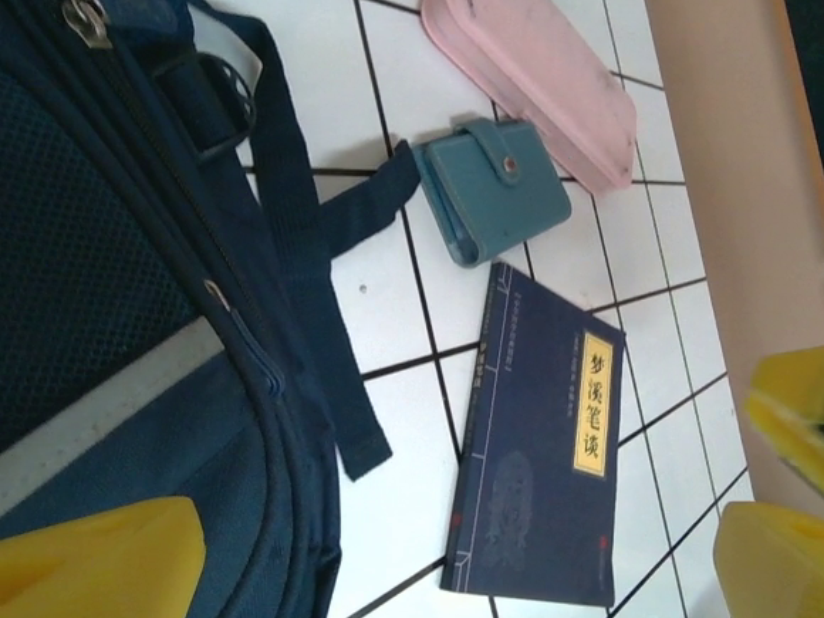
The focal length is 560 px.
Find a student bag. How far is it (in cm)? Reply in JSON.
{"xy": [100, 262], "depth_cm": 12.9}
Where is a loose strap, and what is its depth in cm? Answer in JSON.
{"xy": [306, 262], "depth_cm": 24.2}
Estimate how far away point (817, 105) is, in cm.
53.7
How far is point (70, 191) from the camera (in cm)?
12.7
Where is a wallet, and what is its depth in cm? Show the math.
Position in the image: (495, 188)
Edges: (463, 124), (517, 243)
Span in the image = sqrt((517 - 463)^2 + (243 - 124)^2) = 131 px
Actual span ≈ 7.7 cm
Distance = focal length * actual span / span in the image = 560 * 7.7 / 131 = 32.9 cm
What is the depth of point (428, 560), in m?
0.28
